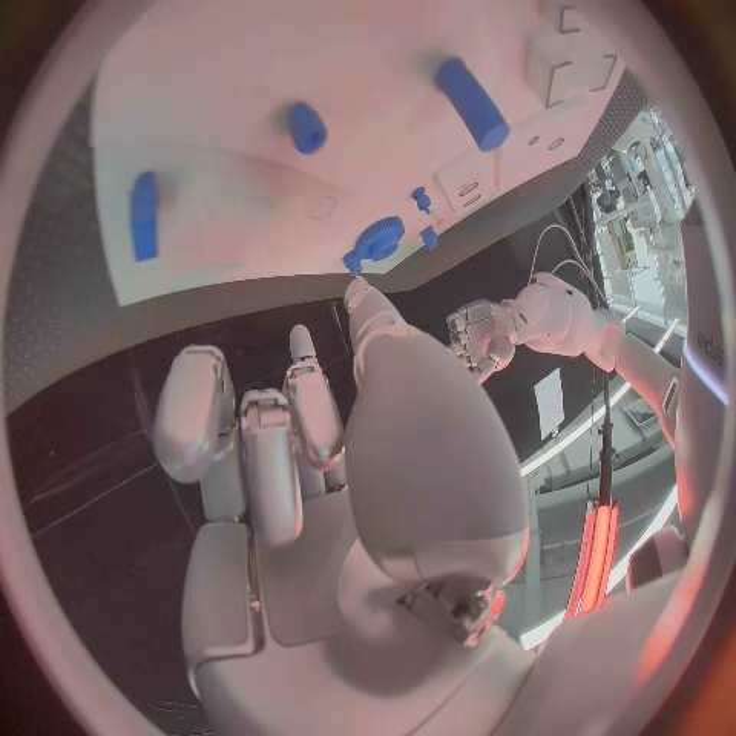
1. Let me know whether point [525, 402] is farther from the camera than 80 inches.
No.
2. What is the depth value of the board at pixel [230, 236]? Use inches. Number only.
4.5
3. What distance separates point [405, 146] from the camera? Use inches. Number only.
4.3
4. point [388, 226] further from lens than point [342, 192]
Yes.
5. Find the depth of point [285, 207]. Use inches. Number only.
4.8
